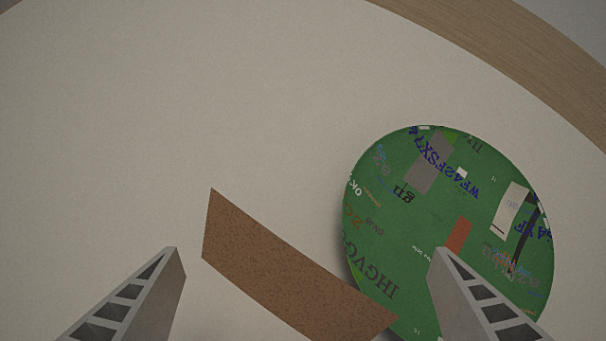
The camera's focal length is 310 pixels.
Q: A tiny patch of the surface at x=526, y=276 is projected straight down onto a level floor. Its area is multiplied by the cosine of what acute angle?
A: 29°
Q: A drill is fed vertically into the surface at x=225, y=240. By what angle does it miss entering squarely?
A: 67°
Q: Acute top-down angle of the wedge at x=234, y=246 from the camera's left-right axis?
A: 35°
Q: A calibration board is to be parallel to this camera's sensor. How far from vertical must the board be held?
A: 57°
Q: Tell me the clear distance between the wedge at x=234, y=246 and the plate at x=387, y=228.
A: 6 mm
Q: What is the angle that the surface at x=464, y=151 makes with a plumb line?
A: 58°
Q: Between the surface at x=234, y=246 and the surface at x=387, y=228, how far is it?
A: 133 mm
